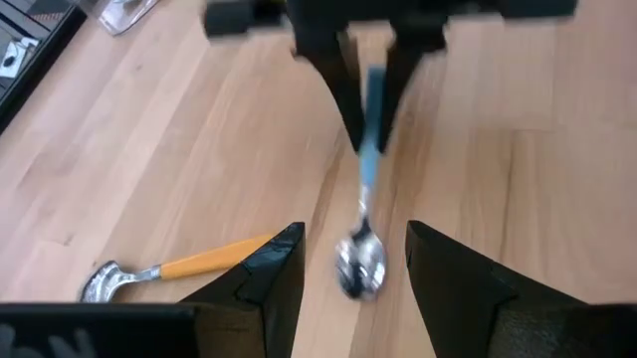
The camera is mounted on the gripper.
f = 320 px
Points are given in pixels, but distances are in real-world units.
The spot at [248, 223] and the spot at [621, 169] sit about 0.231 m from each other.
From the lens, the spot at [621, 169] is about 0.174 m away.
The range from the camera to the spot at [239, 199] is 0.253 m.
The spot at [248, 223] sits 0.240 m from the camera.
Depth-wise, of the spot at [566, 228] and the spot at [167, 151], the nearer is the spot at [566, 228].
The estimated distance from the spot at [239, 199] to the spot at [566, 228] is 0.212 m.
